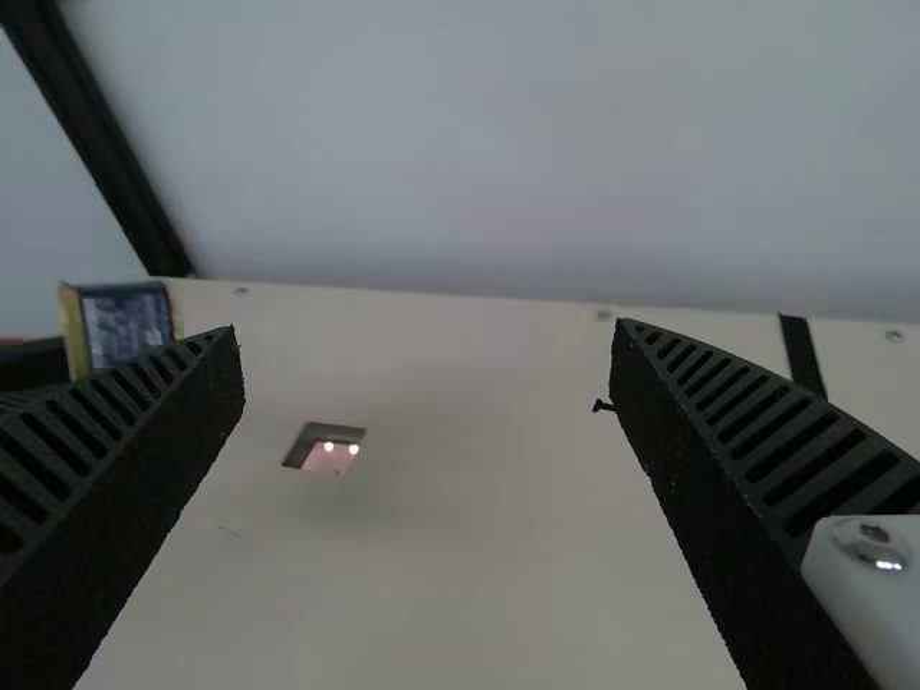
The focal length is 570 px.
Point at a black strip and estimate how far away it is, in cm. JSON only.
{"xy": [55, 53], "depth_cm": 57.9}
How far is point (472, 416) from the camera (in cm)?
49.7
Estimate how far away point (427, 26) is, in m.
0.494
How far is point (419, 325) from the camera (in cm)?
60.4
